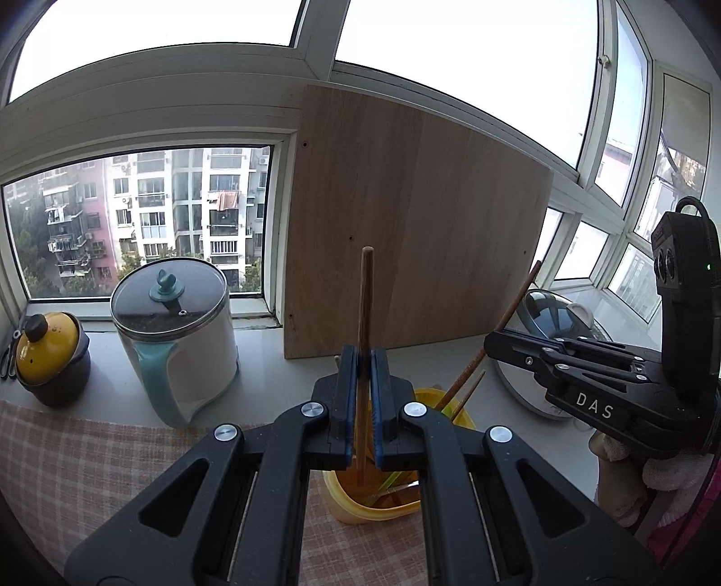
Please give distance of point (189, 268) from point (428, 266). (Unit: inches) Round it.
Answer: 15 in
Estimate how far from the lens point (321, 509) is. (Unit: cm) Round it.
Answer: 24 cm
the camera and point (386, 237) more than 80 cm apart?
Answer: no
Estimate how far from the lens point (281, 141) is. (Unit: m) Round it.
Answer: 0.35 m
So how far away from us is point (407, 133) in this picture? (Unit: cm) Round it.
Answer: 35 cm
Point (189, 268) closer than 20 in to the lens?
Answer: yes
